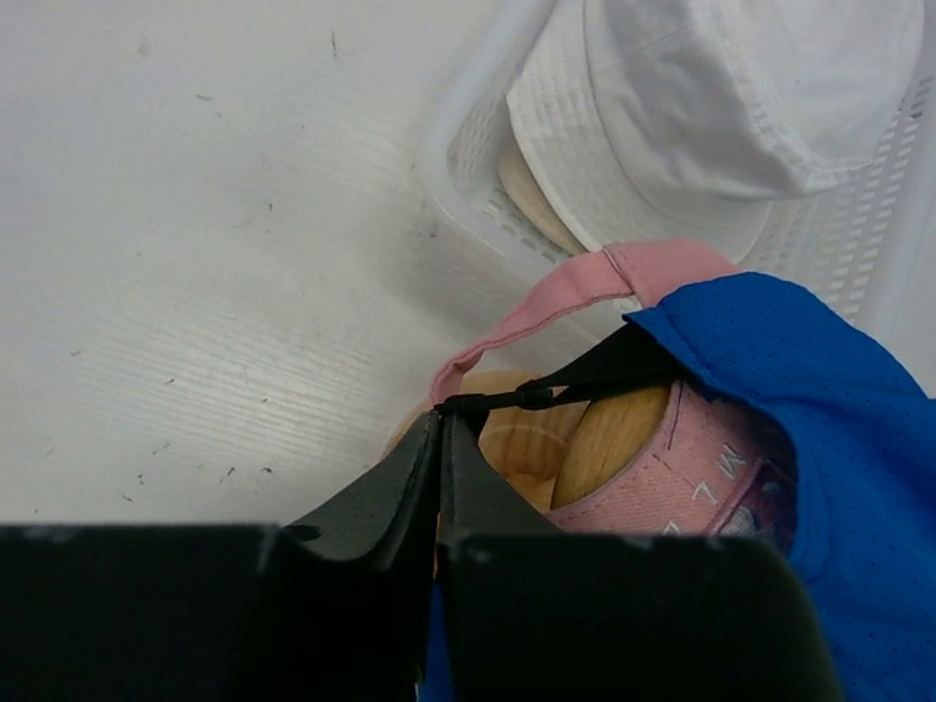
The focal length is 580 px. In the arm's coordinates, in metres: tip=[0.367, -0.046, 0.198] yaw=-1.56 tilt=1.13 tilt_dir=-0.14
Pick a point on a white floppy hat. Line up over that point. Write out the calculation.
White floppy hat: pixel (667, 116)
Spot straight below the gripper: (359, 455)
Error right in the picture: about 0.129 m
Error up in the picture: about 0.165 m
Picture right, in the arm's axes = (cos(yaw), sin(yaw)) = (cos(-1.56), sin(-1.56)) = (0.011, -1.000)
Picture up, in the arm's axes = (-sin(yaw), cos(yaw)) = (1.000, 0.011)
Move = error right * picture right + error up * picture up = 0.129 * (0.011, -1.000) + 0.165 * (1.000, 0.011) = (0.166, -0.127) m
Target = tip + move = (0.367, -0.046) + (0.166, -0.127) = (0.533, -0.173) m
Distance to move = sqrt(0.166^2 + (-0.127)^2) = 0.209 m
Lined up before moving (within 0.02 m)? 0.209 >= 0.02, so no
